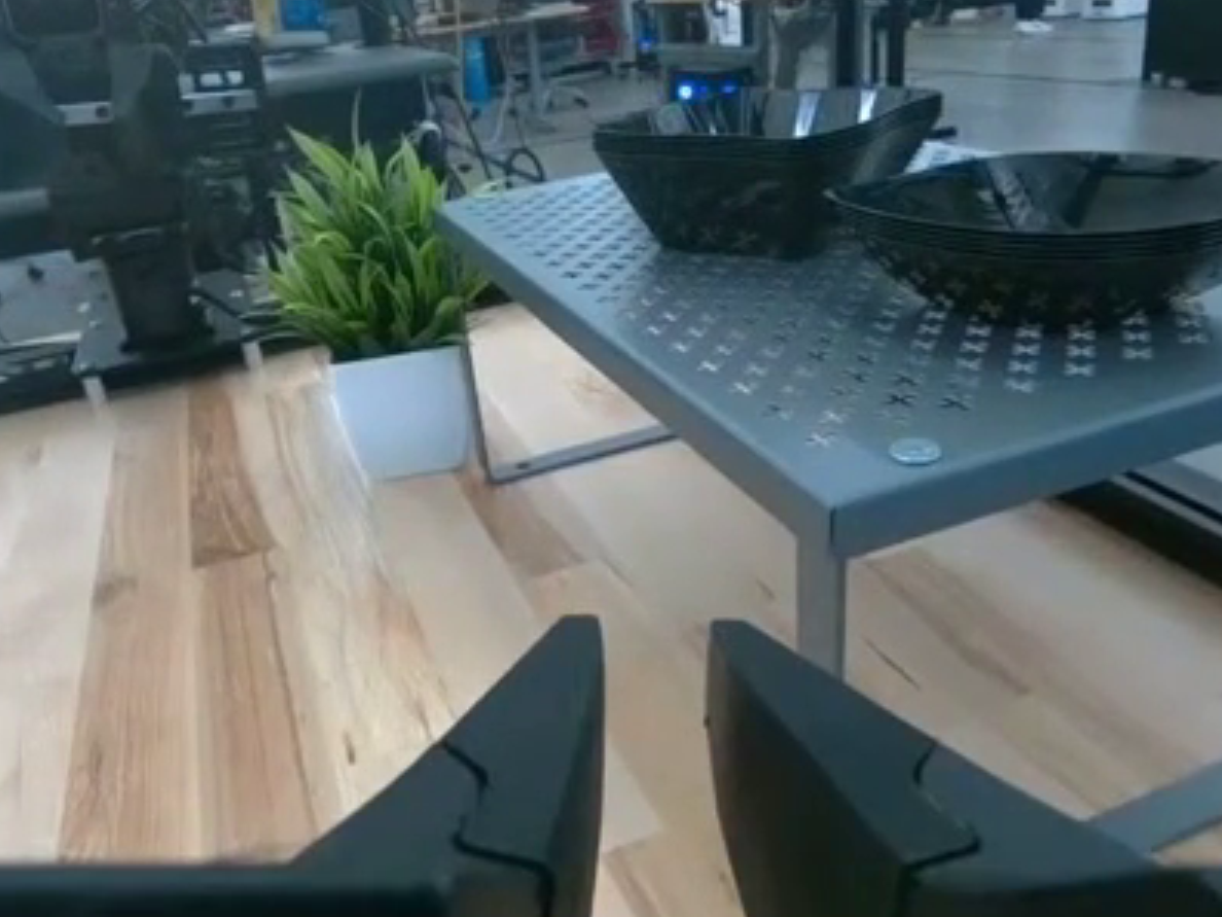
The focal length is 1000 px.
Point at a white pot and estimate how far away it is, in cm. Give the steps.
Location: (396, 393)
Endpoints: (344, 423), (470, 405)
Size in the image = sqrt((470 - 344)^2 + (423 - 405)^2) = 127 px
Real size ≈ 6.2 cm
Depth = focal length * real size / size in the image = 1000 * 6.2 / 127 = 48.8 cm
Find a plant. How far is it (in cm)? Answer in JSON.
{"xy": [378, 291], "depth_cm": 47.2}
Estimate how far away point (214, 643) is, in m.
0.405
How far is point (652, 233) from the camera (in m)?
0.344
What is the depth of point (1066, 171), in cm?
27.7
